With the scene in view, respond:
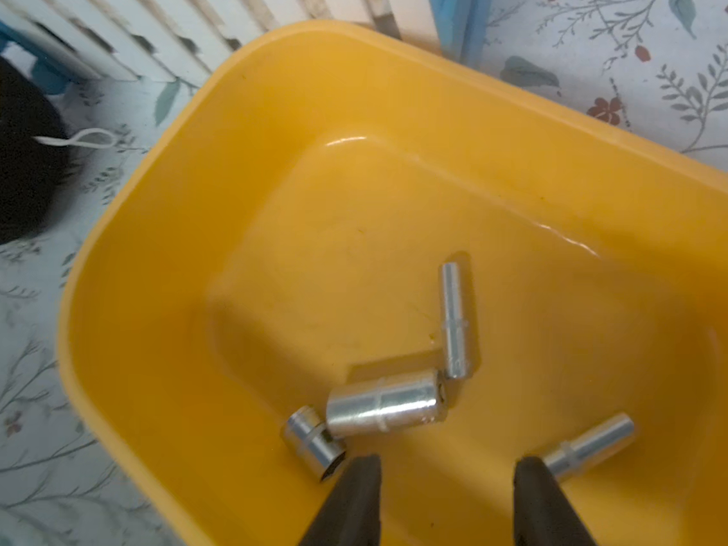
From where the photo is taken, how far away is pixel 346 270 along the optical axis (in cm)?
21.6

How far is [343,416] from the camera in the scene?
0.599ft

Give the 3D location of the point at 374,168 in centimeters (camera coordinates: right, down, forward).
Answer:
(0.7, -5.1, 22.4)

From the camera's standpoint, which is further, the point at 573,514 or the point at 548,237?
the point at 548,237

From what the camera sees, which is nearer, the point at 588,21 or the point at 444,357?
the point at 444,357

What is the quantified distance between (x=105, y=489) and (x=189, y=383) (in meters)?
0.074

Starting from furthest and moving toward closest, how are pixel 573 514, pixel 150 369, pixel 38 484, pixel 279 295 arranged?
pixel 38 484, pixel 279 295, pixel 150 369, pixel 573 514

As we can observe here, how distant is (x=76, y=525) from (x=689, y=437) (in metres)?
0.273

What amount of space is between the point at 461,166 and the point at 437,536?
146 mm

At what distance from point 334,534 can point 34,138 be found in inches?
11.32

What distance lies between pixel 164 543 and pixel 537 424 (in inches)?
6.79

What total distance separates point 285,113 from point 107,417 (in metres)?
0.135

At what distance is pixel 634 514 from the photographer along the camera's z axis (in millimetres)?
148

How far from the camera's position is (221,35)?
0.800ft

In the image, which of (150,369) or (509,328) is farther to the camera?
(150,369)

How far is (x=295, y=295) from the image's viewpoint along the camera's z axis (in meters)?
0.223

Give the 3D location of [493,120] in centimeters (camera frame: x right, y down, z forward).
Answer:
(4.9, -5.4, 15.3)

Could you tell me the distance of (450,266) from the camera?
7.47 inches

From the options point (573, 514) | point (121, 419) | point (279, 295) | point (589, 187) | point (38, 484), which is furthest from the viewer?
point (38, 484)

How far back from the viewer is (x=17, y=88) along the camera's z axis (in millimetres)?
272

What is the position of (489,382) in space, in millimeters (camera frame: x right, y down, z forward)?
(54, 43, 178)

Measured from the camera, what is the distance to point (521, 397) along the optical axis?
0.172m

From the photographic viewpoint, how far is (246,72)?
0.194 meters
